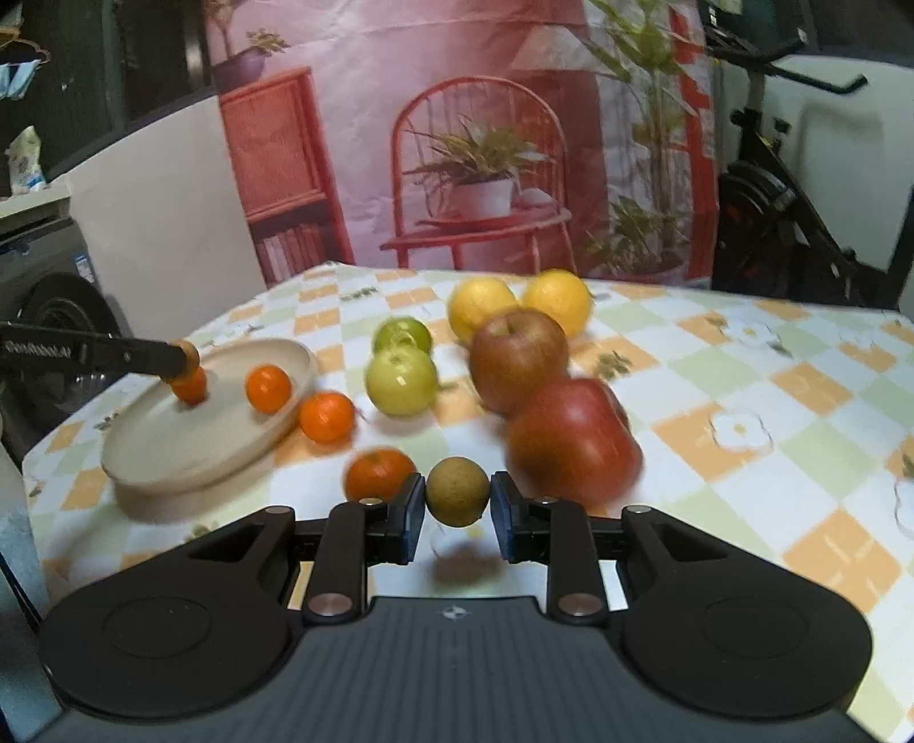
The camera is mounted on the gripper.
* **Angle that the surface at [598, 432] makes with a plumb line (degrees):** 61 deg
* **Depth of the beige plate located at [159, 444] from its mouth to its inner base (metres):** 0.023 m
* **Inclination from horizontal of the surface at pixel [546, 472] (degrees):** 69 deg
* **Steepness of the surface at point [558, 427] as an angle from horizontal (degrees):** 32 deg
